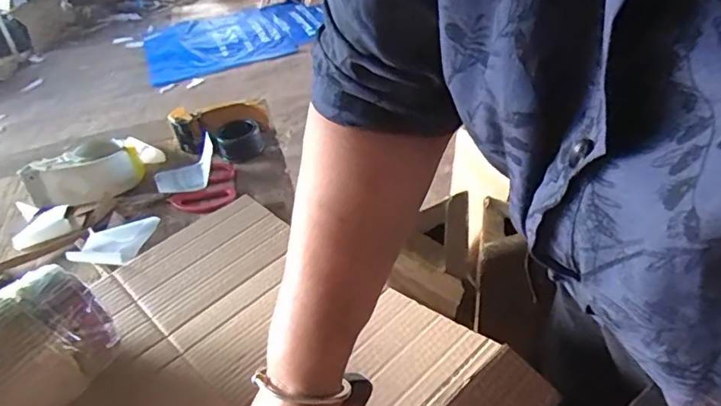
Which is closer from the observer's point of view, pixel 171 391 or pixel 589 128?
pixel 589 128

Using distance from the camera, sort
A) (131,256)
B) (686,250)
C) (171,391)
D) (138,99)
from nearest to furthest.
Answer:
(686,250)
(171,391)
(131,256)
(138,99)

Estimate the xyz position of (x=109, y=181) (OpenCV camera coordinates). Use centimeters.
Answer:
(-39.1, -3.3, 83.1)

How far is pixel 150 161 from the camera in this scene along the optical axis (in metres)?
0.90

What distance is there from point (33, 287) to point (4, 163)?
0.54 metres

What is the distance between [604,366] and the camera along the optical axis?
0.58 meters

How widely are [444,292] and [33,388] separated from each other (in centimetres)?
74.8

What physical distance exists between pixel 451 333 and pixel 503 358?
60mm

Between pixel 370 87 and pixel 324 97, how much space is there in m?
0.04

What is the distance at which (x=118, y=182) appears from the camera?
842 millimetres

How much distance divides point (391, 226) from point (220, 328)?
325 mm

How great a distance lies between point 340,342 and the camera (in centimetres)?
35.4

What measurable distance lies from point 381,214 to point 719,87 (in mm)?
232

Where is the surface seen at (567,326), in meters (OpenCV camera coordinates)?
(0.248, 0.149, 0.653)

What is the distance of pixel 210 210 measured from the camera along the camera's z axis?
0.80 metres

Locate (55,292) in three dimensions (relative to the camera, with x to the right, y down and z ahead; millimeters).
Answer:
(-296, 87, 513)

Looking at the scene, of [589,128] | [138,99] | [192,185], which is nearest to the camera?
[589,128]

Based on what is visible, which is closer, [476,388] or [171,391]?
[476,388]

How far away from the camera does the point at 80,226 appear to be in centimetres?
79.2

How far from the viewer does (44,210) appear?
78.8 centimetres

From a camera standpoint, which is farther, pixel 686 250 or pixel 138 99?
pixel 138 99

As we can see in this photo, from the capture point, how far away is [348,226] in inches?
14.07

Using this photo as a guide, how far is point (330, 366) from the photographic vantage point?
0.35 m
